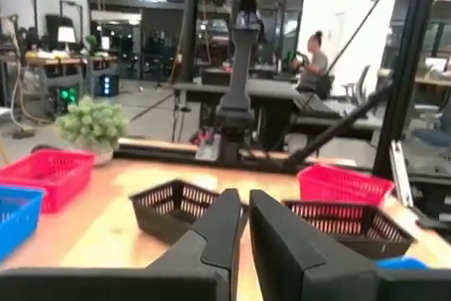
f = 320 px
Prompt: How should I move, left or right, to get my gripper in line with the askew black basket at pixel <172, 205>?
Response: left

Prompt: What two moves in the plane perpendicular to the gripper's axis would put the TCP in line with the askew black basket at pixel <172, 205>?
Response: left by 7.7 centimetres, then down by 21.7 centimetres

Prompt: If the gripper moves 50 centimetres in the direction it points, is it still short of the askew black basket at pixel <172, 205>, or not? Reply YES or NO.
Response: NO

